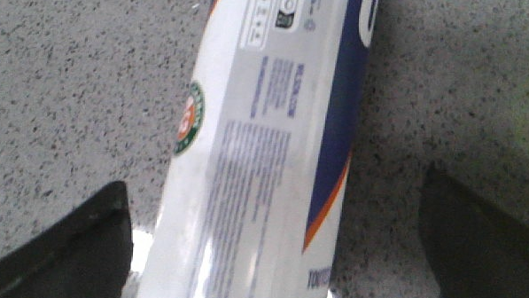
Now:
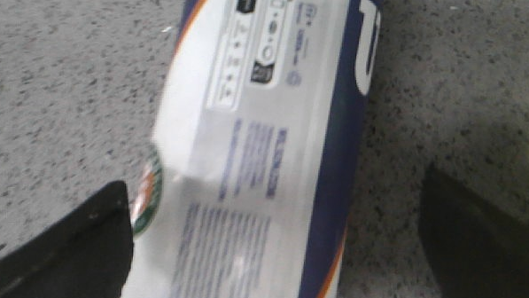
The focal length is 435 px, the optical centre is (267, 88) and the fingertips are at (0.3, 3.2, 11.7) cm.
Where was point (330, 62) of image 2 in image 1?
[338, 13]
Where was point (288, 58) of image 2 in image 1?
[305, 8]
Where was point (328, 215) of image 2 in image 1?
[336, 135]
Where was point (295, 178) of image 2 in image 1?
[310, 102]
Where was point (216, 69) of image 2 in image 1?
[248, 18]
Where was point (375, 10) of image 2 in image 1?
out of view
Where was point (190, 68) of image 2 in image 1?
[226, 19]
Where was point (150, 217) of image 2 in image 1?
[193, 137]
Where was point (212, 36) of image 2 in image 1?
out of view
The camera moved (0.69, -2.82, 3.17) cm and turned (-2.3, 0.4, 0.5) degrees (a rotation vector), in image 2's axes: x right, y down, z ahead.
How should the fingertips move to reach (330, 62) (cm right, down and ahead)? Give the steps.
In image 1: (338, 13)
Lens distortion: small
Corrected for the turn = (338, 13) rotated by (2.3, -0.4, -0.5) degrees = (335, -6)
Parallax in y = -6 - 62 = -68 px
Pixels from centre = -6 - 88 = -94 px
Depth = (focal length * move down - pixels from centre * move ahead) / parallax = (435 * (-2.82) - (-94) * 3.17) / (-68) = (-1226.7 - (-297.98)) / (-68) = -928.72 / (-68) = 13.7 cm
Right of the camera = (x - centre x) * depth / focal length = (330 - 267) * 13.7 / 435 = 2.0 cm
Down from the camera = (y - centre y) * depth / focal length = (62 - 88) * 13.7 / 435 = -0.8 cm
Offset = (right, down, depth) - fingertips = (2.0, -0.8, 13.7) - (0.3, 3.2, 11.7) = (1.7, -4.0, 2.0) cm
Is that point where the fingertips would close? no
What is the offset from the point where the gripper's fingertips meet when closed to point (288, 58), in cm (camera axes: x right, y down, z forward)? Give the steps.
In image 1: (305, 8)
Lens distortion: small
Corrected for the turn = (305, 8) rotated by (2.3, -0.4, -0.5) degrees = (301, -10)
Parallax in y = -10 - 58 = -68 px
Pixels from centre = -10 - 88 = -98 px
Depth = (focal length * move down - pixels from centre * move ahead) / parallax = (435 * (-2.82) - (-98) * 3.17) / (-68) = (-1226.7 - (-310.66)) / (-68) = -916.04 / (-68) = 13.5 cm
Right of the camera = (x - centre x) * depth / focal length = (288 - 267) * 13.5 / 435 = 0.7 cm
Down from the camera = (y - centre y) * depth / focal length = (58 - 88) * 13.5 / 435 = -0.9 cm
Offset = (right, down, depth) - fingertips = (0.7, -0.9, 13.5) - (0.3, 3.2, 11.7) = (0.4, -4.1, 1.8) cm
Is that point where the fingertips would close? no
